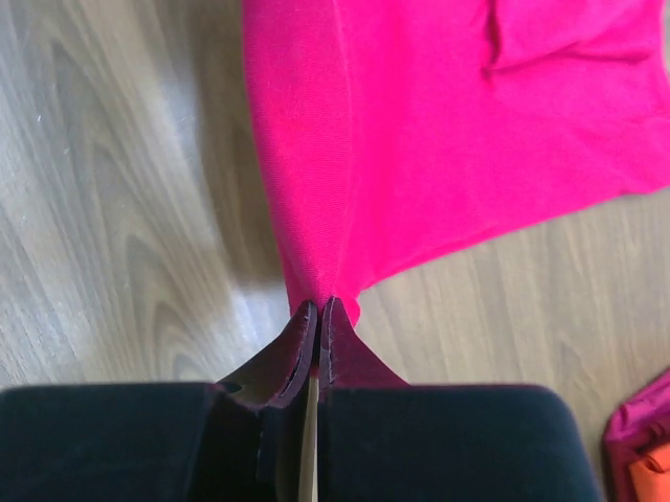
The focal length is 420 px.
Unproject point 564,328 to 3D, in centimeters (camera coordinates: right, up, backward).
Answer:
(18.5, -6.1, -33.4)

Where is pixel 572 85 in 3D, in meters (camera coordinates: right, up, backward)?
(0.169, 0.122, -0.295)

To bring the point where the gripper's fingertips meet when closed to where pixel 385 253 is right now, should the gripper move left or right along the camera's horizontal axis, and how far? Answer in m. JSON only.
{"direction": "right", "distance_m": 0.035}

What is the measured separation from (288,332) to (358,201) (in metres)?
0.14

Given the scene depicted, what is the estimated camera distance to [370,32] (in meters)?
0.23

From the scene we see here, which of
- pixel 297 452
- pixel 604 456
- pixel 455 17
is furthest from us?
pixel 604 456

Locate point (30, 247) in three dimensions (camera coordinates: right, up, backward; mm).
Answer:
(-138, 3, -184)

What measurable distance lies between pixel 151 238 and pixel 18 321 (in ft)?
0.22

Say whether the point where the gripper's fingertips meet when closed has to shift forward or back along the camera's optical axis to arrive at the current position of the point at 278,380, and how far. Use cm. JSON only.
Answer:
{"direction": "back", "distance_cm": 7.1}

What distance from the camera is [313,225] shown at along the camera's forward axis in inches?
6.36

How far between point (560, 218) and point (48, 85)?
337mm

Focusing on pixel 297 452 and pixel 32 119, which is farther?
pixel 32 119

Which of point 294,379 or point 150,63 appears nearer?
point 294,379

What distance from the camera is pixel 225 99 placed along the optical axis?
8.32 inches

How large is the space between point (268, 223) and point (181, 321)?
0.07 meters

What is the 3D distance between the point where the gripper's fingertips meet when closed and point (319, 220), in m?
0.04

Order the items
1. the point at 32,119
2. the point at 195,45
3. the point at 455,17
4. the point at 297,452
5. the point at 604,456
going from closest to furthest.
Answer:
the point at 297,452 < the point at 32,119 < the point at 195,45 < the point at 455,17 < the point at 604,456

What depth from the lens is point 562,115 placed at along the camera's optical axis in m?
0.30

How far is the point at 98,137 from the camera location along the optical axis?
191 mm

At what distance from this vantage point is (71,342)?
0.19 m

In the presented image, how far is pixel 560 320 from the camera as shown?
33.2 cm

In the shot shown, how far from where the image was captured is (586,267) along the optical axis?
13.34 inches

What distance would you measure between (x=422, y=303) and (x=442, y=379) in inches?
2.28

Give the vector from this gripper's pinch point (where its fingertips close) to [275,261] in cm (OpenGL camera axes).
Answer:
(-2.9, 1.5, -8.1)

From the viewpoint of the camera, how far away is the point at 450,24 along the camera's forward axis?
249 millimetres

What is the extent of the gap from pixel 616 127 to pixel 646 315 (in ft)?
0.60

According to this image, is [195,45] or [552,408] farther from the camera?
[195,45]
